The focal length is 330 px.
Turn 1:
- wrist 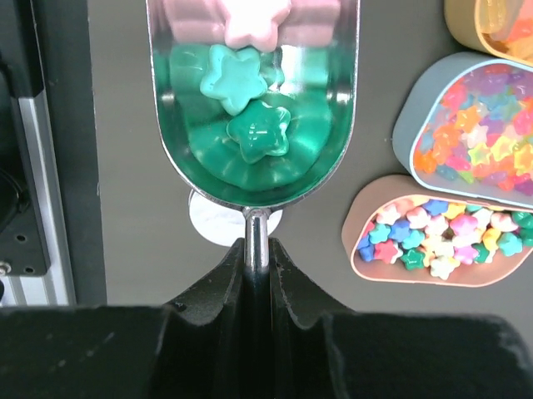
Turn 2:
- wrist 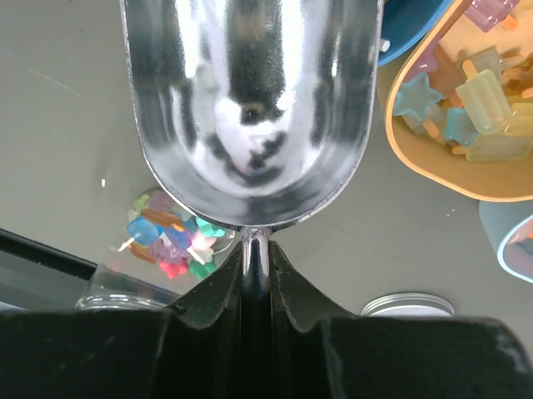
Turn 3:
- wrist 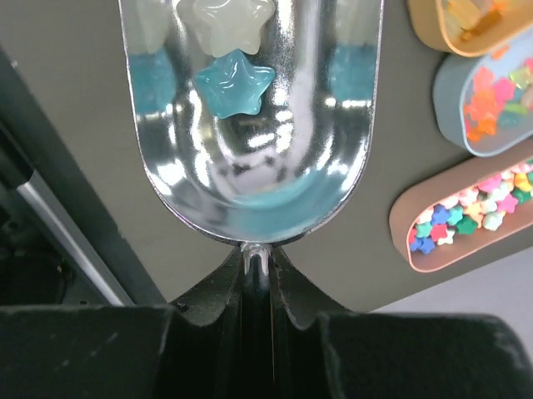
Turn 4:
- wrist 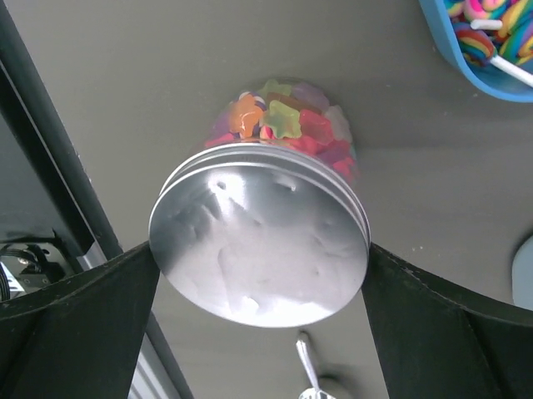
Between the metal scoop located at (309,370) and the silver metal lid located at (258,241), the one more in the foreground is the silver metal lid.
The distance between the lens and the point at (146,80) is 19.3 cm.
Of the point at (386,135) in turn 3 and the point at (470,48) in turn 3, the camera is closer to the point at (470,48) in turn 3.
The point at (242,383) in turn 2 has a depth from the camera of 7.0 cm.
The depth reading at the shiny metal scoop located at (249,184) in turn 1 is 11.1 cm.
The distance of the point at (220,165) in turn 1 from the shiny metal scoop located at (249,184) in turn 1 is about 1.2 cm.
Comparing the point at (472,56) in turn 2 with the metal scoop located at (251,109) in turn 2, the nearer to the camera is the metal scoop located at (251,109) in turn 2.
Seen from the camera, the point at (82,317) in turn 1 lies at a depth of 3.3 cm.
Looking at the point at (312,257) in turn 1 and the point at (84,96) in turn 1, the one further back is the point at (312,257) in turn 1.
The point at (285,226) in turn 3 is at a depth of 8.3 cm.
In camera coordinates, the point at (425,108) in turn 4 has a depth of 17.8 cm.
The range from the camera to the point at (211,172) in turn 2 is 9.8 cm.
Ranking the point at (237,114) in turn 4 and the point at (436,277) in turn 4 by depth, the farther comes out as the point at (237,114) in turn 4.
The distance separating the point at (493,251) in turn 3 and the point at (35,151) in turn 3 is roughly 55.5 cm.
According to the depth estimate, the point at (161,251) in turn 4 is 12.6 cm from the camera.
